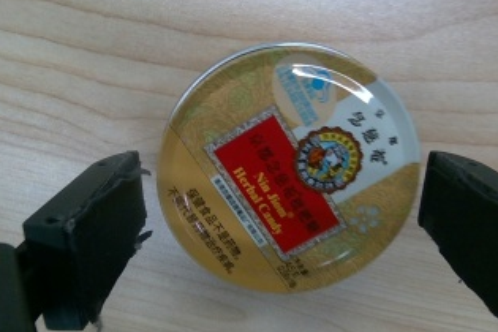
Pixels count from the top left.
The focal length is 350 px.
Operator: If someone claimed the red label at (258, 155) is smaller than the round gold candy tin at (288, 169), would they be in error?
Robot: no
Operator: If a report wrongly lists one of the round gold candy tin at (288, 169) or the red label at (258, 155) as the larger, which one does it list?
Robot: the red label
